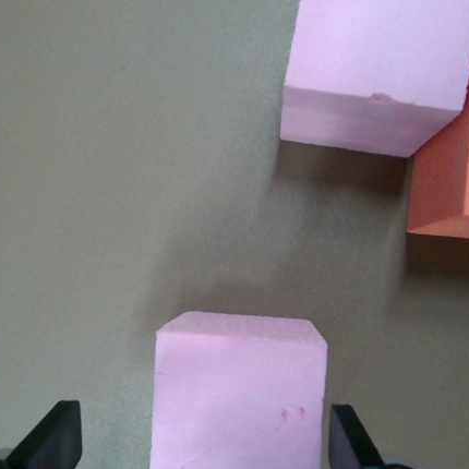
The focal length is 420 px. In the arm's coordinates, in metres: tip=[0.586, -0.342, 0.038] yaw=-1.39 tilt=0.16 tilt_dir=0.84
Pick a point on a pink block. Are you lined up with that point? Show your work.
Pink block: at (240, 381)
Going straight down, the gripper lands at: (205, 426)
Error right in the picture ≈ 0.015 m
Error up in the picture ≈ 0.022 m
Picture right, in the arm's axes = (cos(yaw), sin(yaw)) = (cos(-1.39), sin(-1.39)) = (0.180, -0.984)
Picture up, in the arm's axes = (-sin(yaw), cos(yaw)) = (0.984, 0.180)
Move = error right × picture right + error up × picture up = 0.015 × (0.180, -0.984) + 0.022 × (0.984, 0.180) = (0.024, -0.011) m
New position = tip + move = (0.586, -0.342) + (0.024, -0.011) = (0.610, -0.353) m
Distance to move = √(0.024² + (-0.011)²) = 0.026 m
Lined up (within 0.02 m)? 0.026 ≥ 0.02, so no
